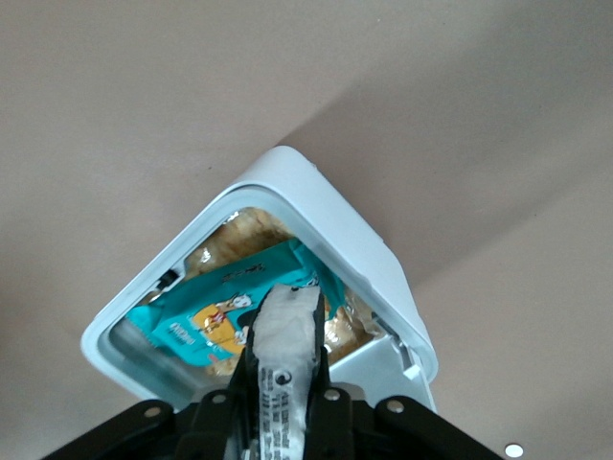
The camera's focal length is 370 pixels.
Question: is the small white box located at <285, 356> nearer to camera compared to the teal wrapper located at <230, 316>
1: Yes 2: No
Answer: 1

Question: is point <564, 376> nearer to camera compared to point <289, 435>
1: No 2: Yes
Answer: 1

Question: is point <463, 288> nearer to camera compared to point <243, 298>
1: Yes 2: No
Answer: 2

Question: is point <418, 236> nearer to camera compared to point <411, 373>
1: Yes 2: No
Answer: 2

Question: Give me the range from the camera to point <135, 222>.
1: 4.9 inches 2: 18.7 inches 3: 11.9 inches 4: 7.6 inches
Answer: 3

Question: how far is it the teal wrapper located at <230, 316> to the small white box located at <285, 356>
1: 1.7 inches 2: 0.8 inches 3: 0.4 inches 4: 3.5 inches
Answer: 4

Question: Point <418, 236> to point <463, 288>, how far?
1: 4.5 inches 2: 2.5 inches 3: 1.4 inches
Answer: 2

